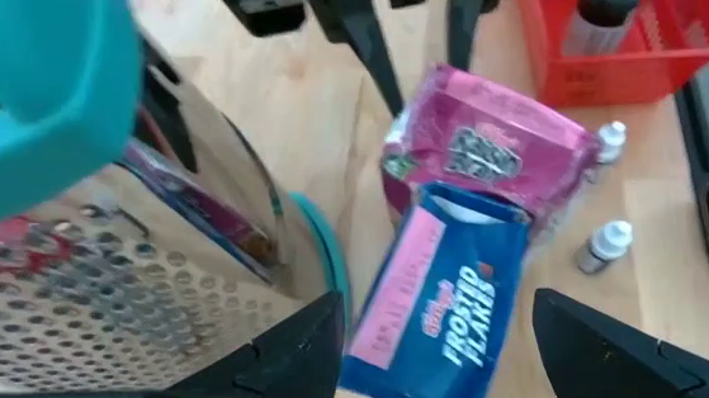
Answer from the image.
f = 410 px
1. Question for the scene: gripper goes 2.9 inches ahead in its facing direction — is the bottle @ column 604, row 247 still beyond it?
Yep
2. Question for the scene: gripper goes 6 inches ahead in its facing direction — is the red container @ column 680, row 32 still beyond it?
Yep
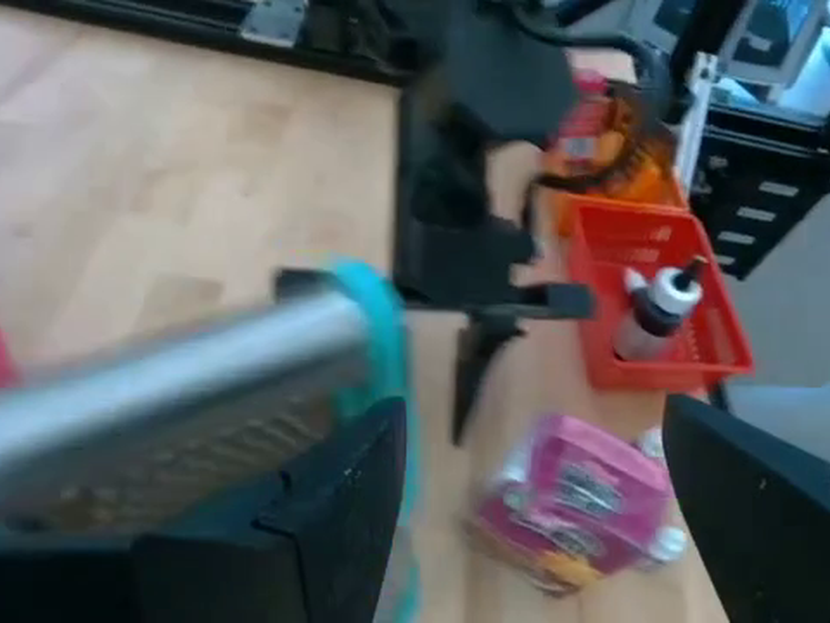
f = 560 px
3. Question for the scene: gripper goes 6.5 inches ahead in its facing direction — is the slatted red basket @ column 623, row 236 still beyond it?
Yep
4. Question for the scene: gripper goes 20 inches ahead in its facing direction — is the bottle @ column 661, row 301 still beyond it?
Nope
